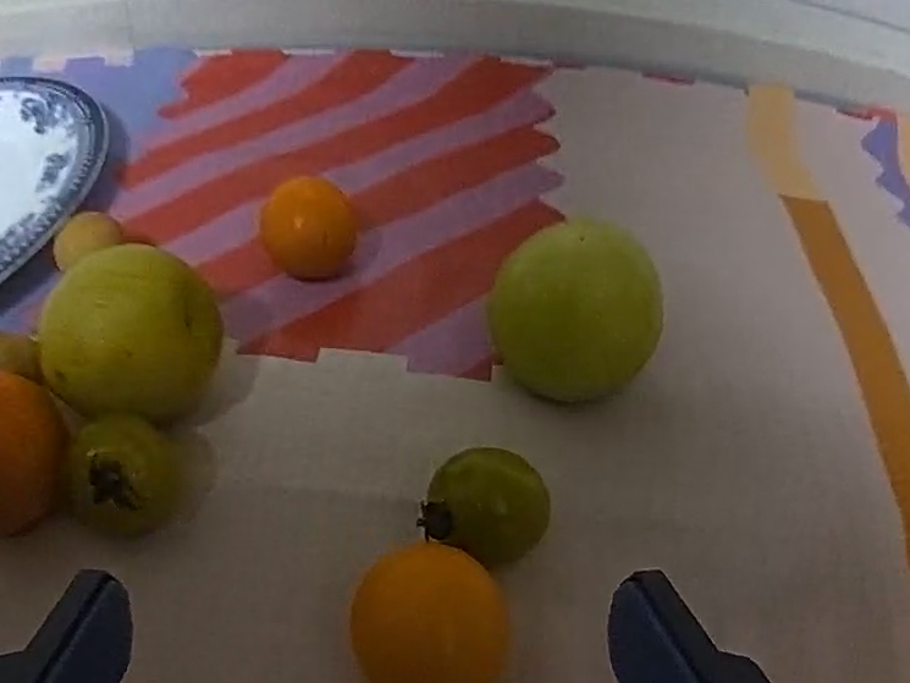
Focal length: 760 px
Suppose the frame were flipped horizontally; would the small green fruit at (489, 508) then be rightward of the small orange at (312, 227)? no
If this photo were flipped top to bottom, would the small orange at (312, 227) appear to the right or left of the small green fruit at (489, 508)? left
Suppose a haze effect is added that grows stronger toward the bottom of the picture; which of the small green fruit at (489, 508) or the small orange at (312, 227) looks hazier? the small green fruit
